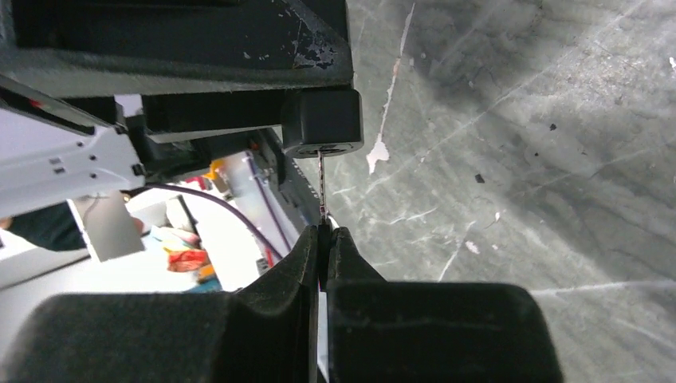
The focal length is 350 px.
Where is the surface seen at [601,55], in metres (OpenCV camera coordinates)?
(0.074, -0.038, 0.098)

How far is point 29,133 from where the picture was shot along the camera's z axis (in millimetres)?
310

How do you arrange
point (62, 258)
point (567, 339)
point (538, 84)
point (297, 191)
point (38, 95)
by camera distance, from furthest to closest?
point (62, 258), point (297, 191), point (567, 339), point (538, 84), point (38, 95)

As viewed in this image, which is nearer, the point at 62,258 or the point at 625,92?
the point at 625,92

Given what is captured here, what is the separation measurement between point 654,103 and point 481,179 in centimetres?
6.9

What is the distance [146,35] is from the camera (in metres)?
0.09

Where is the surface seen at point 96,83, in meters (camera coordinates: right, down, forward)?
(-0.059, -0.026, 0.082)

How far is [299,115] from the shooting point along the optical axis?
0.11 metres

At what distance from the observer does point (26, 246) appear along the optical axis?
2.73 m

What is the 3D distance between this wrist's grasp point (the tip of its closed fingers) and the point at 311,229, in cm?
1.5

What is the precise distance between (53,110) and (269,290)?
0.09 m

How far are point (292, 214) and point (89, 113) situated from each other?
0.35 metres

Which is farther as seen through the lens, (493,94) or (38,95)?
(493,94)

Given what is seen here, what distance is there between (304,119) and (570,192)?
96 mm

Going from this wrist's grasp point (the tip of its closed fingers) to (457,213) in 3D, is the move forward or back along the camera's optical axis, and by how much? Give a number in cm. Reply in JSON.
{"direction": "forward", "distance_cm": 2.8}

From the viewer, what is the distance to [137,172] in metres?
0.37

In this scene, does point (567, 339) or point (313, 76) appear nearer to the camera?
point (313, 76)

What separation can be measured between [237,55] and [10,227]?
1.59 meters

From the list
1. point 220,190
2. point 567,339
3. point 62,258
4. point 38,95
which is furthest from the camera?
point 62,258

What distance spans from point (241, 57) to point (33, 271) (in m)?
3.88

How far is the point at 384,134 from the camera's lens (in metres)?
0.21

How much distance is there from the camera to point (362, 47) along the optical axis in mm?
195

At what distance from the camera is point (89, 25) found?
0.09m

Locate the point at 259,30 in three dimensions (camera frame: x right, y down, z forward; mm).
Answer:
(-24, -45, 97)

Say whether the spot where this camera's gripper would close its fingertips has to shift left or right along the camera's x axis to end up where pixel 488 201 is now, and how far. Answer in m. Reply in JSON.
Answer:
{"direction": "right", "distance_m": 0.071}

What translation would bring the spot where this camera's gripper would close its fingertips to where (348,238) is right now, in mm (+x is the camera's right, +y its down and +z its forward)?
(7, -1, -25)

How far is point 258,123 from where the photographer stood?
0.15m
